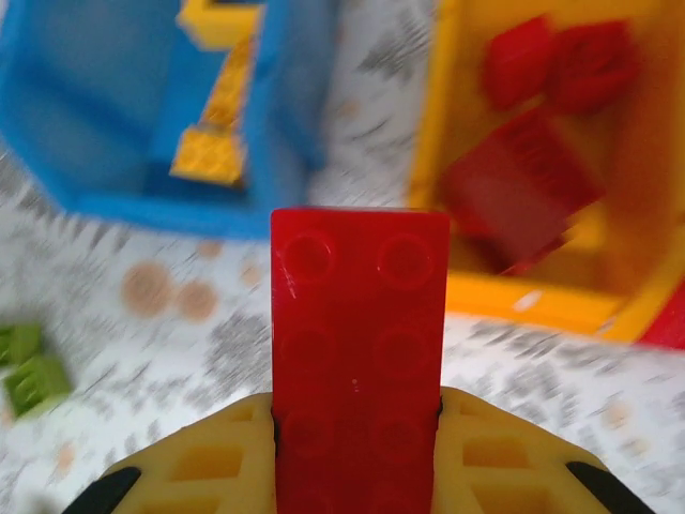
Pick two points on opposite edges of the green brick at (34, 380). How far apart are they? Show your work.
True size ≈ 3.5 cm
Endpoints: (25, 361), (47, 408)
Size in pixels = √((47 - 25)² + (408 - 361)²) = 52 px
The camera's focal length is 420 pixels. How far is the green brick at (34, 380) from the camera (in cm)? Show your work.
Distance = focal length · true size / size in pixels = 420 · 3.5 / 52 = 28.3 cm
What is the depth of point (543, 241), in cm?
18.9
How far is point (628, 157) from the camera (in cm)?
22.1
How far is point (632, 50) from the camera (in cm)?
21.6
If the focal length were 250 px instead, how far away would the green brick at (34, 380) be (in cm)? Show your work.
Distance = focal length · true size / size in pixels = 250 · 3.5 / 52 = 16.8 cm
